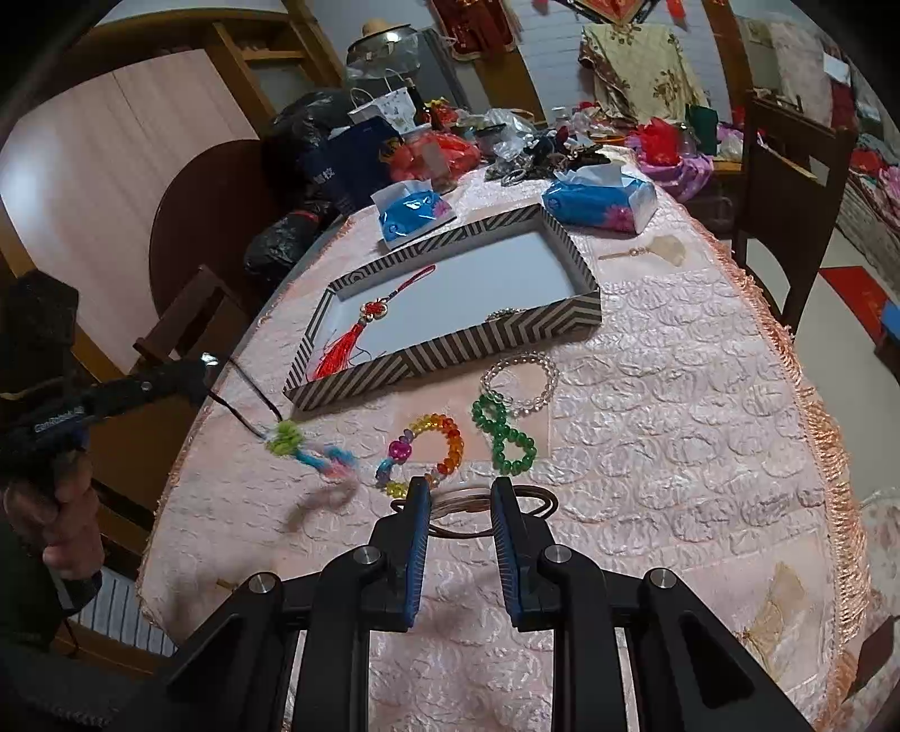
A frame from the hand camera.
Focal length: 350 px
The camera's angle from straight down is 49 deg.
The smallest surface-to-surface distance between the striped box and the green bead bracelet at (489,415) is 4.2 cm.
